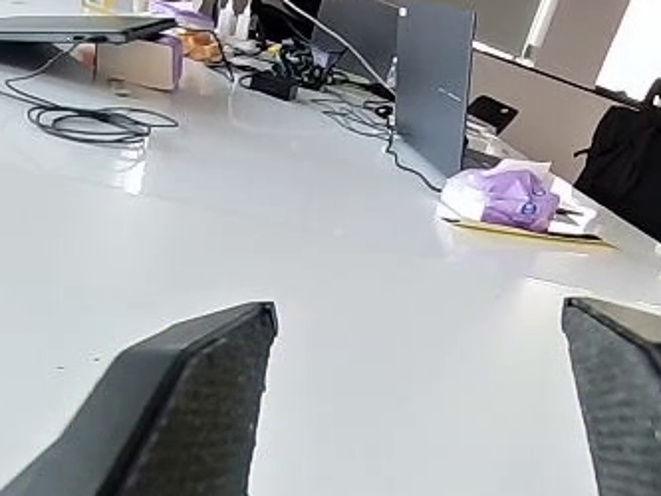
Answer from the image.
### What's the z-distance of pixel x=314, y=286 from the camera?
It's about 17.0 in away.

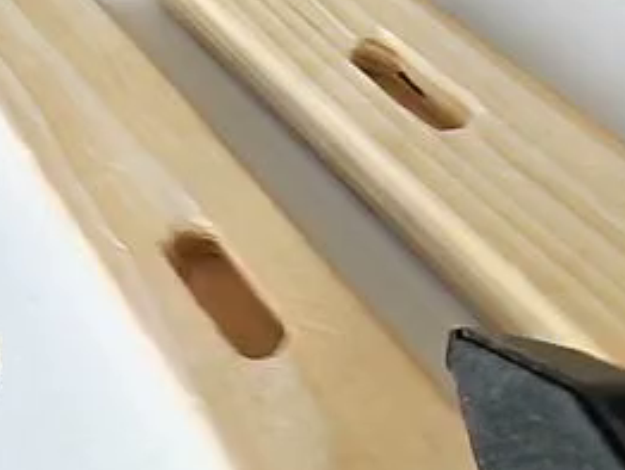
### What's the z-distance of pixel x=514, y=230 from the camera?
It's about 5.0 in away.

